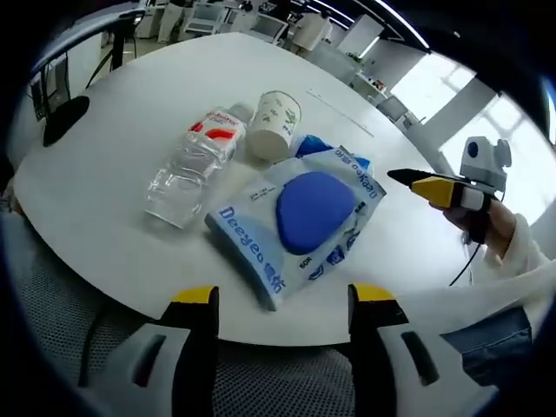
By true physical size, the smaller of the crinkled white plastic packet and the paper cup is the paper cup.
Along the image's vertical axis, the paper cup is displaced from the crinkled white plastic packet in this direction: up.
